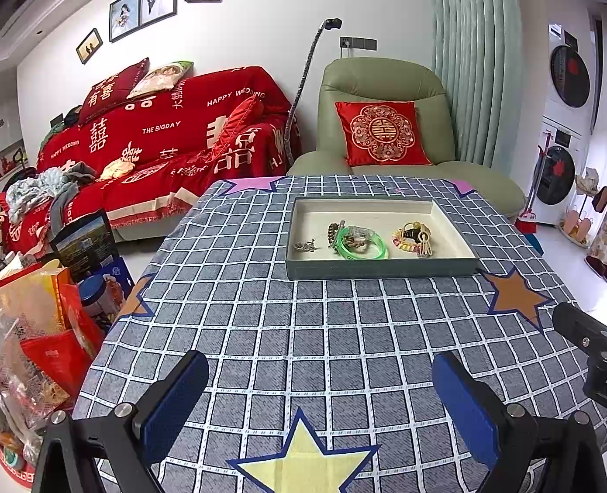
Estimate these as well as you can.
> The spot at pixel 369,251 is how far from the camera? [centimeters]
42 centimeters
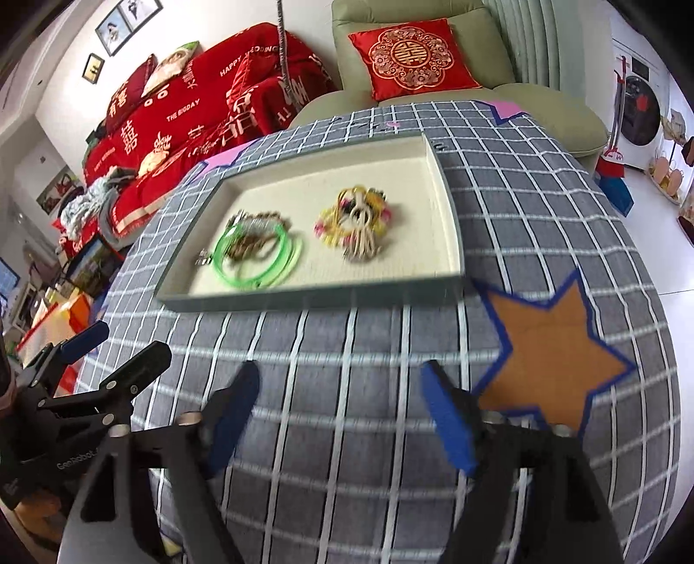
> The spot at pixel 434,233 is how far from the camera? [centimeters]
21 centimeters
